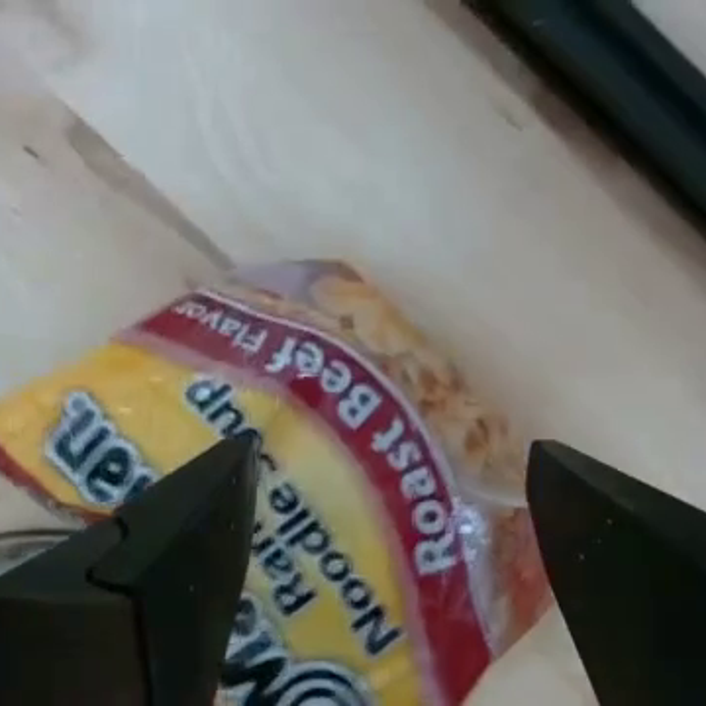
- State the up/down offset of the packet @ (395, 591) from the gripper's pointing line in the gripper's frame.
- 28 mm down
